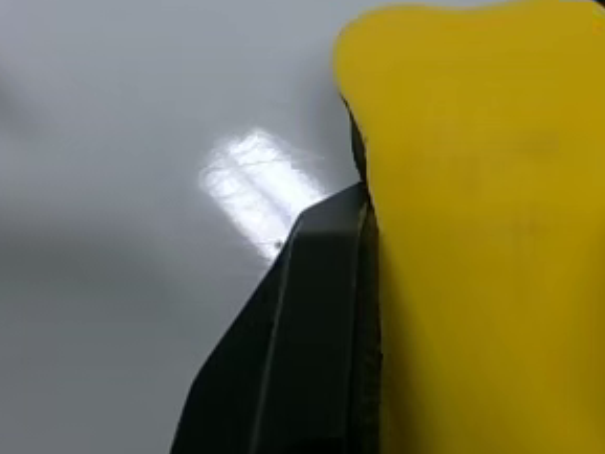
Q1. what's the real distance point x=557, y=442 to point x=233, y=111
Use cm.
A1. 8.0 cm

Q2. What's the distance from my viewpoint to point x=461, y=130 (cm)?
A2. 9.3 cm

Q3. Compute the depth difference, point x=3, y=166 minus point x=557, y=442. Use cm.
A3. 6.4 cm

